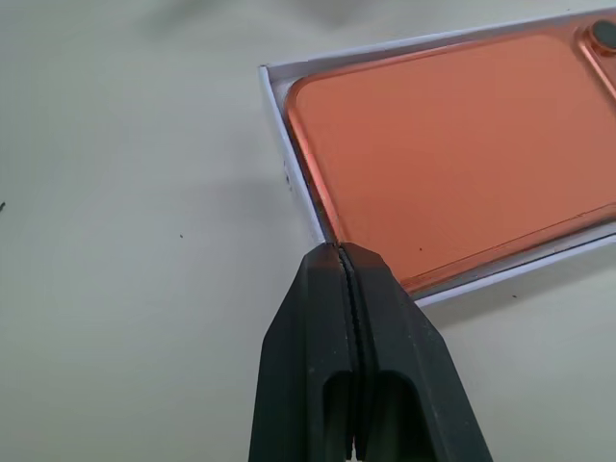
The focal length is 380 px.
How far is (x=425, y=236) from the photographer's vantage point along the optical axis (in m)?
0.109

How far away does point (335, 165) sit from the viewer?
11.5 cm

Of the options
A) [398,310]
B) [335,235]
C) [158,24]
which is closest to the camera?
[398,310]

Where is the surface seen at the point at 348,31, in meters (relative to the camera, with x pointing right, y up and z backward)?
(0.022, 0.094, -0.178)

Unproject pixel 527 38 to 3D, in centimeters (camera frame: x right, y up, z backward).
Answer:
(8.3, 7.1, -13.9)

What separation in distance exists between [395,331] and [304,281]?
0.020 meters

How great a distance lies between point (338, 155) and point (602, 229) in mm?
85

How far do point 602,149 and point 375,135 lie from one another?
75 millimetres

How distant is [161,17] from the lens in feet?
0.566

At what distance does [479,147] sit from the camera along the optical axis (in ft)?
0.395

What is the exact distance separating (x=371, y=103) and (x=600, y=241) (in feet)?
0.273

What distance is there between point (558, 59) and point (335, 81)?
85 millimetres

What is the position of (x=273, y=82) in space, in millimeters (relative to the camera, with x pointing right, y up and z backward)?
(-11, 53, -136)

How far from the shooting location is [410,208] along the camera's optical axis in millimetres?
112

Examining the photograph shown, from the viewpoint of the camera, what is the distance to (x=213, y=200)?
0.140 metres

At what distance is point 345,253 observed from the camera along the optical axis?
0.086 metres

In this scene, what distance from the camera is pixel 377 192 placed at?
0.370ft

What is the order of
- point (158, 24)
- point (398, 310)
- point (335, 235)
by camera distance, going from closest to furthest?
point (398, 310)
point (335, 235)
point (158, 24)

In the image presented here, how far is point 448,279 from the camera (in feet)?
0.351

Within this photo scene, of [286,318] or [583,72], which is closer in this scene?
[286,318]

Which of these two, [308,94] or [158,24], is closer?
[308,94]

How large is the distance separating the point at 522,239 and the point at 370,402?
0.265 feet

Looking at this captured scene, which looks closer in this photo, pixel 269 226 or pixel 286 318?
pixel 286 318
